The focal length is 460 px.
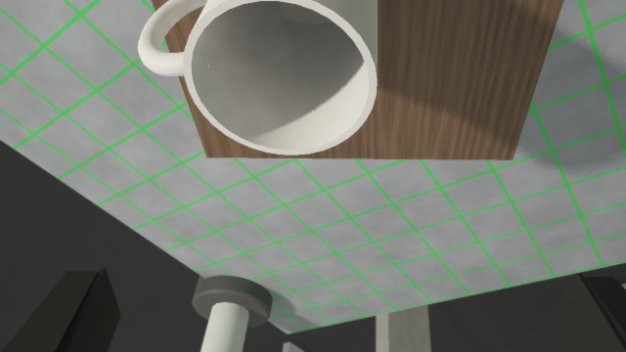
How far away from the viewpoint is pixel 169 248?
18.80 inches

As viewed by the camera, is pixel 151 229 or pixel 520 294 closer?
pixel 151 229

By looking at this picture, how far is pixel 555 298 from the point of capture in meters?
1.972

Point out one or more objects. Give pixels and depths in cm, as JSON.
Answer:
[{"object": "mug", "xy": [274, 67], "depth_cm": 23.7}]

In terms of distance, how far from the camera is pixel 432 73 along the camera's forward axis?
0.293 metres

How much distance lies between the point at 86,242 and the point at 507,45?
2087 millimetres

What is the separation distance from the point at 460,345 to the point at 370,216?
2276mm

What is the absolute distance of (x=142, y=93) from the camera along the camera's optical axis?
0.329m

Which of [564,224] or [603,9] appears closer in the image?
[603,9]

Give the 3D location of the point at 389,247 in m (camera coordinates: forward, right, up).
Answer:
(0.438, 0.073, -0.068)

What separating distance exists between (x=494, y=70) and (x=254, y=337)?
252.7 cm

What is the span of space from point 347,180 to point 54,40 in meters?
0.230

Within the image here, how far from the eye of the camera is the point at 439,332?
2.312 meters

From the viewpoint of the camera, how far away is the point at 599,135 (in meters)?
0.316

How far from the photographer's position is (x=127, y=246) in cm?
200.5

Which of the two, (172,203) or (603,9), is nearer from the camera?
(603,9)

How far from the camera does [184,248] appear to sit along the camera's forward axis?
18.69 inches

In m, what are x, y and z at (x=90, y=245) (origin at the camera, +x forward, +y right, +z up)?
(2.030, -0.979, -0.308)
